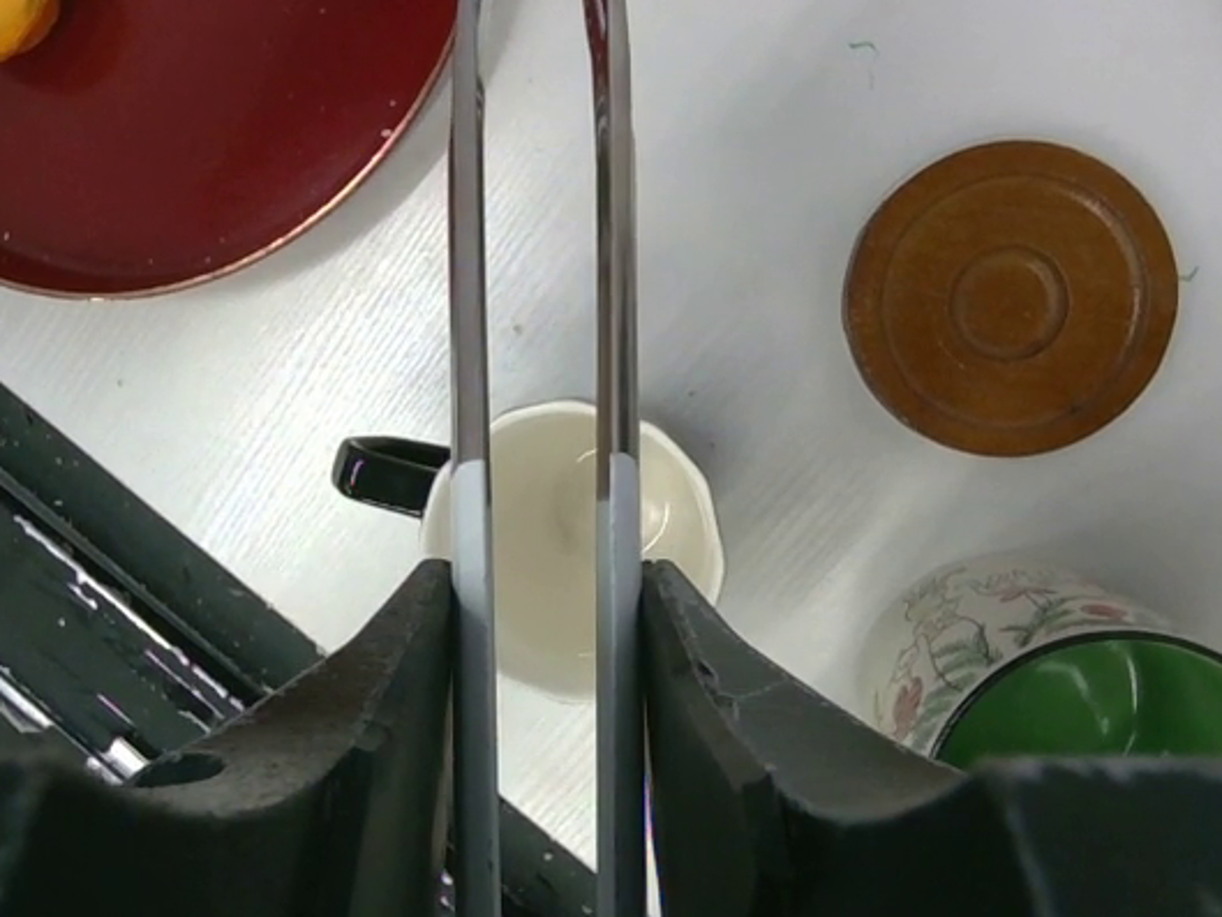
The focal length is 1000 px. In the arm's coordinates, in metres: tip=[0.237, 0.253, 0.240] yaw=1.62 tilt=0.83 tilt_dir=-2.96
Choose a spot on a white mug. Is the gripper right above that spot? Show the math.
White mug: at (668, 513)
Spot straight below the gripper: (644, 472)
Offset right in the image: about 0.014 m
Offset up in the image: about -0.004 m
Image right, in the arm's axes = (cos(yaw), sin(yaw)) = (cos(1.62), sin(1.62)) = (-0.049, 0.999)
Image up, in the arm's axes = (-sin(yaw), cos(yaw)) = (-0.999, -0.049)
Move = offset right * image right + offset up * image up = 0.014 * (-0.049, 0.999) + (-0.004) * (-0.999, -0.049) = (0.003, 0.014) m
Target = tip + move = (0.237, 0.253) + (0.003, 0.014) = (0.240, 0.267) m
Distance to move = sqrt(0.003^2 + 0.014^2) = 0.014 m
Lined up (within 0.02 m)? 0.014 < 0.02, so yes
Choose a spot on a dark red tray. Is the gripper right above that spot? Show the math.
Dark red tray: at (209, 116)
Spot straight below the gripper: (644, 472)
Offset right in the image: about -0.169 m
Offset up in the image: about 0.138 m
Image right, in the arm's axes = (cos(yaw), sin(yaw)) = (cos(1.62), sin(1.62)) = (-0.049, 0.999)
Image up, in the arm's axes = (-sin(yaw), cos(yaw)) = (-0.999, -0.049)
Move = offset right * image right + offset up * image up = -0.169 * (-0.049, 0.999) + 0.138 * (-0.999, -0.049) = (-0.130, -0.176) m
Target = tip + move = (0.237, 0.253) + (-0.130, -0.176) = (0.107, 0.077) m
Distance to move = sqrt((-0.130)^2 + (-0.176)^2) = 0.219 m
Lined up (within 0.02 m)? 0.219 >= 0.02, so no
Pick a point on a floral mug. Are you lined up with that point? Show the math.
Floral mug: at (1098, 705)
Spot straight below the gripper: (644, 472)
Offset right in the image: about 0.138 m
Offset up in the image: about -0.063 m
Image right, in the arm's axes = (cos(yaw), sin(yaw)) = (cos(1.62), sin(1.62)) = (-0.049, 0.999)
Image up, in the arm's axes = (-sin(yaw), cos(yaw)) = (-0.999, -0.049)
Move = offset right * image right + offset up * image up = 0.138 * (-0.049, 0.999) + (-0.063) * (-0.999, -0.049) = (0.056, 0.141) m
Target = tip + move = (0.237, 0.253) + (0.056, 0.141) = (0.293, 0.394) m
Distance to move = sqrt(0.056^2 + 0.141^2) = 0.152 m
Lined up (within 0.02 m)? 0.152 >= 0.02, so no
